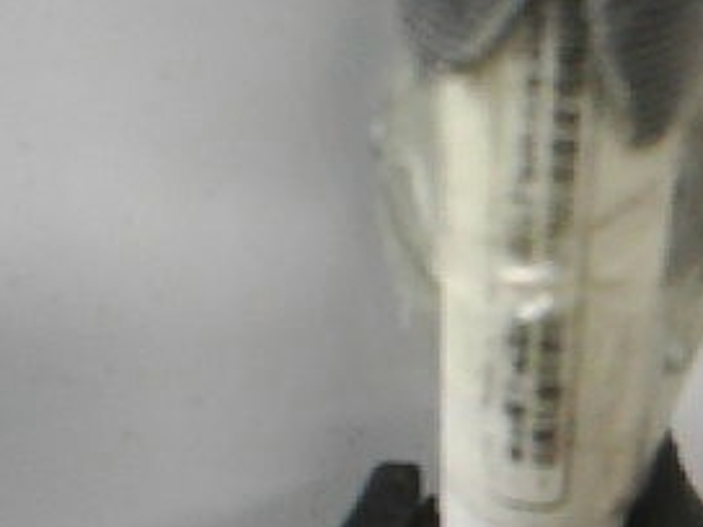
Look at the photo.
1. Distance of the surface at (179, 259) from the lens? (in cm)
Depth: 11.7cm.
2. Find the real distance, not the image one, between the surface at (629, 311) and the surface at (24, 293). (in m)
Looks like 0.057m.
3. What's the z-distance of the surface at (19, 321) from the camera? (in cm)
12.0cm, roughly.
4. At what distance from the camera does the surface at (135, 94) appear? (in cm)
I'd estimate 10.9cm.
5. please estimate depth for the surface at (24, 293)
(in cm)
About 11.8cm.
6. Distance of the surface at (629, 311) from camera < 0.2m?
yes
